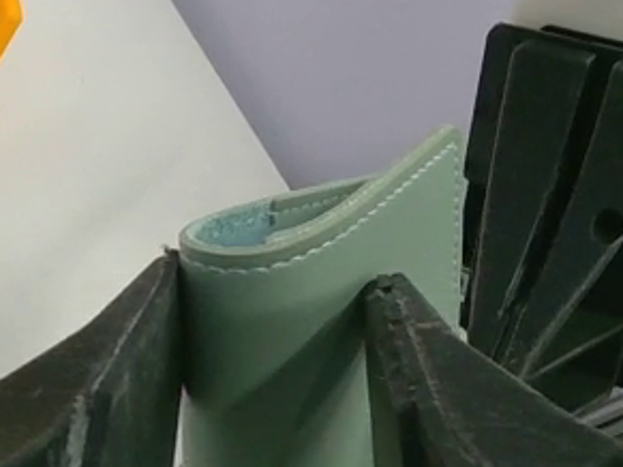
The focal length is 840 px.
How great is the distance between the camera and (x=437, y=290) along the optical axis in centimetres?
16.7

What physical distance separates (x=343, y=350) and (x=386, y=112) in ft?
2.260

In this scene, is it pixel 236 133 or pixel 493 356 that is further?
pixel 236 133

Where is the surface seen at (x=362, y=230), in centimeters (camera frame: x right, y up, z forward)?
(0.9, 0.1, 14.1)

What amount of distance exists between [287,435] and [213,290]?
29 mm

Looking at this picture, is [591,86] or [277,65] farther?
[277,65]

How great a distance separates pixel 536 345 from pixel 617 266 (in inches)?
1.41

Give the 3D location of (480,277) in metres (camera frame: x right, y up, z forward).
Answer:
(0.045, -0.012, 0.225)

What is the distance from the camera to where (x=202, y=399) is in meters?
0.123

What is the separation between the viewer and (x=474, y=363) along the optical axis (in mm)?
99

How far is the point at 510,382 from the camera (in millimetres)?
94

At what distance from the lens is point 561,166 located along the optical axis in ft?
0.740

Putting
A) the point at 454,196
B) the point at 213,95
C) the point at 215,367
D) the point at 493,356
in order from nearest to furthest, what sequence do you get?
the point at 215,367, the point at 454,196, the point at 493,356, the point at 213,95

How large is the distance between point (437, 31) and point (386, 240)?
0.667 metres

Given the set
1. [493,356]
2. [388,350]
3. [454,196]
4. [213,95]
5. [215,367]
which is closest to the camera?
[388,350]

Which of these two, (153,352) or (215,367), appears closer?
(153,352)

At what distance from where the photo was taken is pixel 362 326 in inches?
5.73

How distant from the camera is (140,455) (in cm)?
8.5

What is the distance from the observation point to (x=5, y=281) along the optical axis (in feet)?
1.360

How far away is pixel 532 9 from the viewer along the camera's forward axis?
0.791ft

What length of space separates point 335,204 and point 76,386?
7.3 cm

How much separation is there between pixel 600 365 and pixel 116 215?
0.355 metres

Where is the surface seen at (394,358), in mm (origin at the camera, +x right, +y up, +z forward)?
(10, -15, 102)
